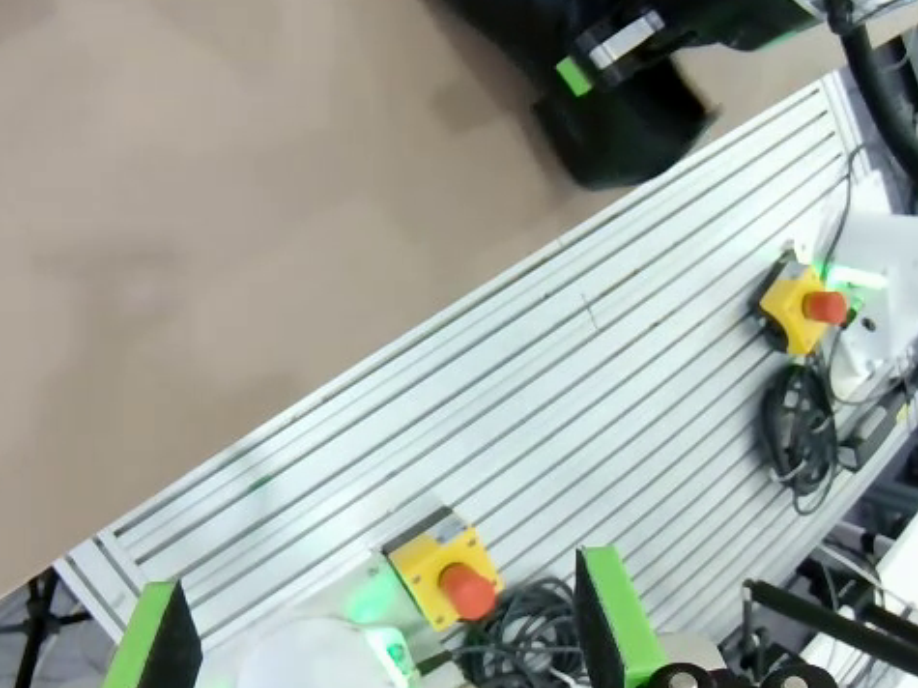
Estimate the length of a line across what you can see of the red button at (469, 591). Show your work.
Physical size ≈ 5.2 cm
Edges: (451, 564), (486, 615)
Size in pixels = √((486 − 451)² + (615 − 564)²) = 62 px
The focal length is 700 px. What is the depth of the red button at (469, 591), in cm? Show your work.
Distance from the camera = focal length × physical size ÷ size in pixels = 700 × 5.2 ÷ 62 = 58.7 cm
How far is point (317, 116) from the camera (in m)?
0.405
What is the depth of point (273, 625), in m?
0.595
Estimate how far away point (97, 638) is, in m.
1.318
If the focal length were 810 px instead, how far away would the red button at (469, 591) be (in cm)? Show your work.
Distance from the camera = focal length × physical size ÷ size in pixels = 810 × 5.2 ÷ 62 = 67.9 cm
